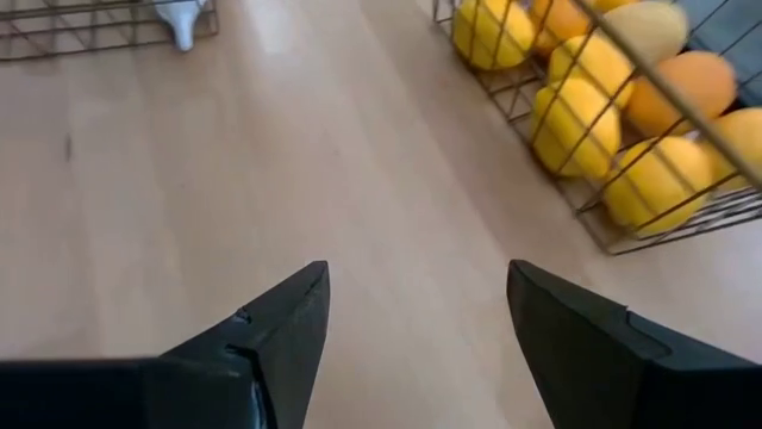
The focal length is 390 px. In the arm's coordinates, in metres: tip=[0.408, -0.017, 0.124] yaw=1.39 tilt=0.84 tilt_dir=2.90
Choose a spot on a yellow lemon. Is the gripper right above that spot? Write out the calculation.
Yellow lemon: pixel (636, 206)
Spot straight below the gripper: (384, 350)
Gap right in the picture ≈ 0.161 m
Gap up in the picture ≈ 0.084 m
Picture right, in the arm's axes = (cos(yaw), sin(yaw)) = (cos(1.39), sin(1.39)) = (0.180, 0.984)
Picture up, in the arm's axes = (-sin(yaw), cos(yaw)) = (-0.984, 0.180)
Move = gap right × picture right + gap up × picture up = 0.161 × (0.180, 0.984) + 0.084 × (-0.984, 0.180) = (-0.054, 0.174) m
Target = tip + move = (0.408, -0.017) + (-0.054, 0.174) = (0.354, 0.157) m
Distance to move = √((-0.054)² + 0.174²) = 0.182 m
Lined up (within 0.02 m)? 0.182 ≥ 0.02, so no
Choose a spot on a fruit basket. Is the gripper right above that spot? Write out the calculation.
Fruit basket: pixel (49, 28)
Spot straight below the gripper: (384, 350)
Gap right in the picture ≈ -0.265 m
Gap up in the picture ≈ 0.236 m
Picture right, in the arm's axes = (cos(yaw), sin(yaw)) = (cos(1.39), sin(1.39)) = (0.180, 0.984)
Picture up, in the arm's axes = (-sin(yaw), cos(yaw)) = (-0.984, 0.180)
Move = gap right × picture right + gap up × picture up = -0.265 × (0.180, 0.984) + 0.236 × (-0.984, 0.180) = (-0.280, -0.218) m
Target = tip + move = (0.408, -0.017) + (-0.280, -0.218) = (0.128, -0.235) m
Distance to move = √((-0.280)² + (-0.218)²) = 0.355 m
Lined up (within 0.02 m)? 0.355 ≥ 0.02, so no
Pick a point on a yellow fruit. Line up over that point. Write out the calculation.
Yellow fruit: pixel (569, 117)
Spot straight below the gripper: (384, 350)
Gap right in the picture ≈ 0.120 m
Gap up in the picture ≈ 0.142 m
Picture right, in the arm's axes = (cos(yaw), sin(yaw)) = (cos(1.39), sin(1.39)) = (0.180, 0.984)
Picture up, in the arm's axes = (-sin(yaw), cos(yaw)) = (-0.984, 0.180)
Move = gap right × picture right + gap up × picture up = 0.120 × (0.180, 0.984) + 0.142 × (-0.984, 0.180) = (-0.118, 0.144) m
Target = tip + move = (0.408, -0.017) + (-0.118, 0.144) = (0.290, 0.127) m
Distance to move = √((-0.118)² + 0.144²) = 0.186 m
Already lined up (within 0.02 m)? 0.186 ≥ 0.02, so no
